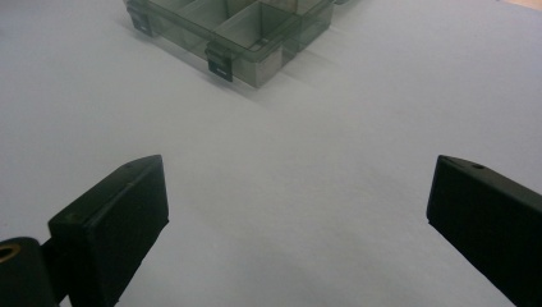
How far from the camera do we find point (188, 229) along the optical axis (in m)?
0.18

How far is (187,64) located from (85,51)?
11.6cm

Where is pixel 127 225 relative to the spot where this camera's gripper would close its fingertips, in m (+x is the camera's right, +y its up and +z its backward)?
(-0.045, -0.012, 0.043)

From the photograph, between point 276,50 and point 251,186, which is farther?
point 276,50

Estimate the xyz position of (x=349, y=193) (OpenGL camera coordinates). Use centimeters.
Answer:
(5.6, -2.9, -19.7)

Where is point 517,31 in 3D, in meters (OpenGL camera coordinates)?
(0.260, 0.128, -0.292)

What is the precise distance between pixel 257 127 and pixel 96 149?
0.13 metres

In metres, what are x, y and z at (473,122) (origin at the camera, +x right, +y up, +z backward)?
(0.168, 0.026, -0.228)

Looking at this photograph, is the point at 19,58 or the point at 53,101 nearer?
the point at 53,101

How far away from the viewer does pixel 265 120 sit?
235mm

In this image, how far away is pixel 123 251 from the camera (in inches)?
2.68

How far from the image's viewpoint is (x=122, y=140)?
227mm

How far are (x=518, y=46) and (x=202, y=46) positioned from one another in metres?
0.31

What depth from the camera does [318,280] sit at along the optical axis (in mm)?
166

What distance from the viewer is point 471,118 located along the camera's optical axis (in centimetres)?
23.0

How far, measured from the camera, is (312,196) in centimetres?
19.6

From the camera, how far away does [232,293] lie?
163 millimetres

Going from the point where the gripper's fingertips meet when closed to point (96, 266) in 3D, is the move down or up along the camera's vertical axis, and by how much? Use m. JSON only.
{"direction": "down", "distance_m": 0.018}

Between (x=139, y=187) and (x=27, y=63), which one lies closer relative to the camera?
(x=139, y=187)

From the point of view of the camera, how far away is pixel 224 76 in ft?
0.82

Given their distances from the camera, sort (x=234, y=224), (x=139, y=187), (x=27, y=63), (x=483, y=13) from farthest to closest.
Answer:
(x=483, y=13) → (x=27, y=63) → (x=234, y=224) → (x=139, y=187)

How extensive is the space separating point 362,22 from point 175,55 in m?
0.21

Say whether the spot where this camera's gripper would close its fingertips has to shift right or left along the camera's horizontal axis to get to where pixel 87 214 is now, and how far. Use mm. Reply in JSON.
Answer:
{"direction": "left", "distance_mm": 48}

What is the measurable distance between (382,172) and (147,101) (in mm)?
208

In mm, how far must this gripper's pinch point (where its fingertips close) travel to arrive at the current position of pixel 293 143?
110

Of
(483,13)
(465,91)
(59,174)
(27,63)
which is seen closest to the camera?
(59,174)

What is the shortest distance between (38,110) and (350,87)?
282 millimetres
